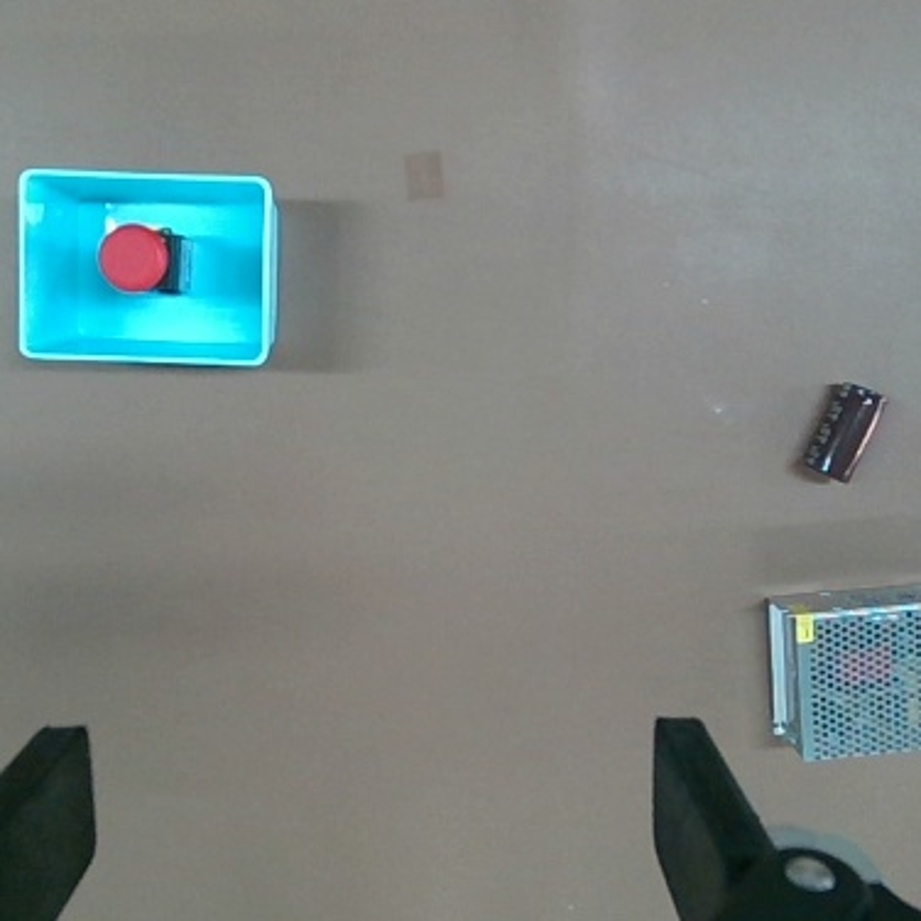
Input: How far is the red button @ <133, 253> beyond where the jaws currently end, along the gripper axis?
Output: 37.7 centimetres ahead.
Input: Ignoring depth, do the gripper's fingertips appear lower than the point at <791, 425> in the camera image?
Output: Yes.
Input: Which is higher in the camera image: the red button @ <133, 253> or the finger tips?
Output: In the camera image, the red button @ <133, 253> appears higher than the finger tips.
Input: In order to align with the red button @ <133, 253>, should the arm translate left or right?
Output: Left!
